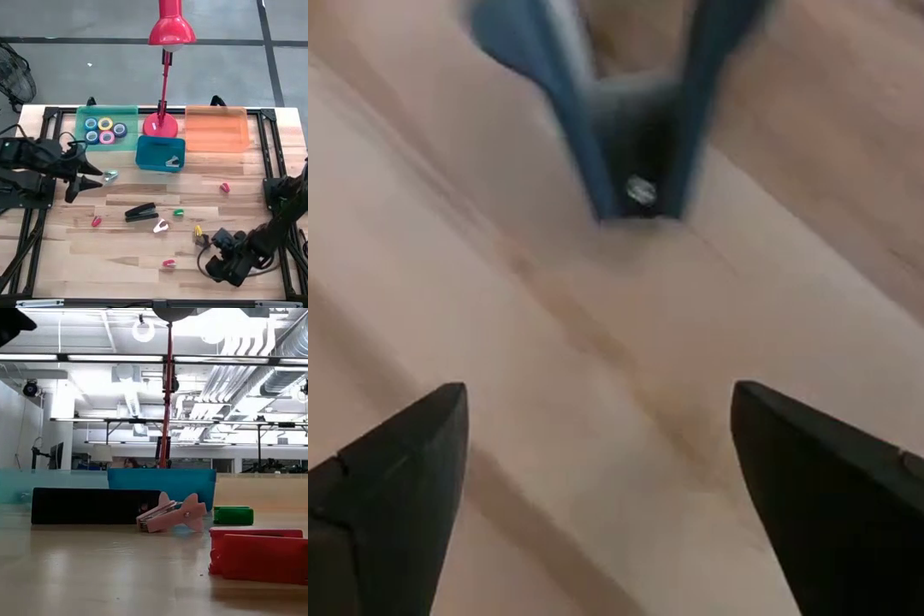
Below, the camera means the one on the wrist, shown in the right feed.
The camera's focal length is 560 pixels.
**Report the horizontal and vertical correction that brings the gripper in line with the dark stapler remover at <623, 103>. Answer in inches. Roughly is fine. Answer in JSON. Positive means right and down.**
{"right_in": 0, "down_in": -2}

